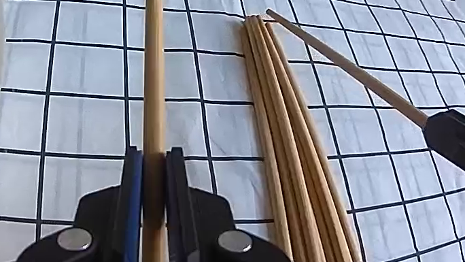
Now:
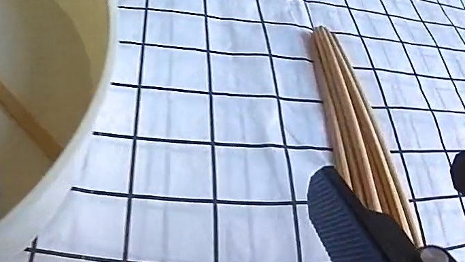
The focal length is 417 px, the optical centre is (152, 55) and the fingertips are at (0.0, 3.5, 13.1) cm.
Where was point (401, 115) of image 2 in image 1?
[341, 114]
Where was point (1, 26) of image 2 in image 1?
out of view
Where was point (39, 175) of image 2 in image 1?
out of view
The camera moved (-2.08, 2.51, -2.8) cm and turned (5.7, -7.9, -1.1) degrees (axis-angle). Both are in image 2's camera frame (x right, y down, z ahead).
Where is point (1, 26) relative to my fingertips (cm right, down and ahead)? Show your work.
Same point in image 1: out of view, so can't triangulate
Estimated depth ≈ 26.3 cm
Right of the camera ≈ -10.0 cm
Down from the camera ≈ -1.9 cm
From the fingertips = (right, down, depth) − fingertips = (-10.0, -1.9, 26.3) − (0.0, 3.5, 13.1) = (-10.0, -5.4, 13.2) cm
If I closed now, would that point be between the fingertips? no
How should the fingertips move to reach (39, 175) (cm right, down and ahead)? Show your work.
Same point in image 1: out of view, so can't triangulate
Estimated depth ≈ 19.4 cm
Right of the camera ≈ -5.6 cm
Down from the camera ≈ 5.9 cm
From the fingertips = (right, down, depth) − fingertips = (-5.6, 5.9, 19.4) − (0.0, 3.5, 13.1) = (-5.6, 2.4, 6.3) cm
If I closed now, would that point be between the fingertips? no
